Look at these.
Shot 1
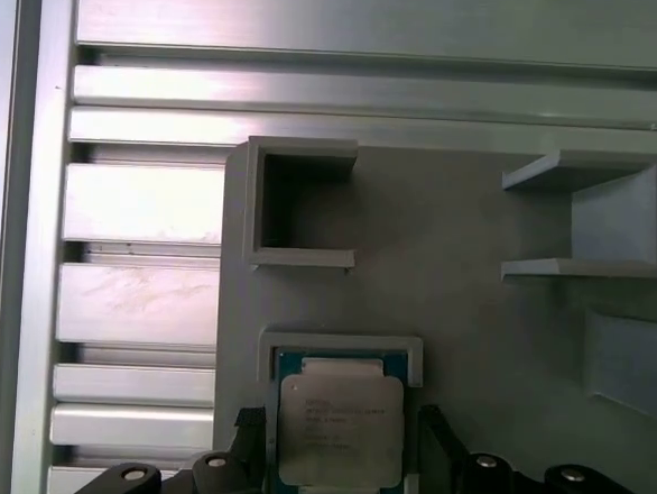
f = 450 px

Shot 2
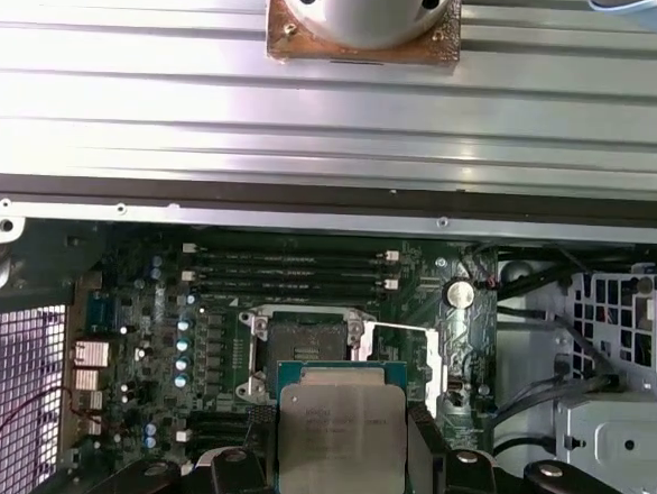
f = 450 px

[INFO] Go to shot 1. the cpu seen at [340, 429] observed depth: 6.0 in.
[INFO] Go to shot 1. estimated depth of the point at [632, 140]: 7.3 in.
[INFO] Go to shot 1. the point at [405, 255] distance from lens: 6.7 in.
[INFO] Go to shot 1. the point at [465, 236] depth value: 6.8 in.
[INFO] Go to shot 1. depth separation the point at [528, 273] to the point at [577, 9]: 1.3 in.
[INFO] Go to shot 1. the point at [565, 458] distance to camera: 6.7 in.
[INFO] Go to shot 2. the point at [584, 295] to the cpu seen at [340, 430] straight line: 10.5 in.
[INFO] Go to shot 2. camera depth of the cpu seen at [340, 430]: 5.9 in.
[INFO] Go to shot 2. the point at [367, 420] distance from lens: 5.9 in.
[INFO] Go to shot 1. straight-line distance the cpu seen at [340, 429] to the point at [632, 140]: 6.4 in.
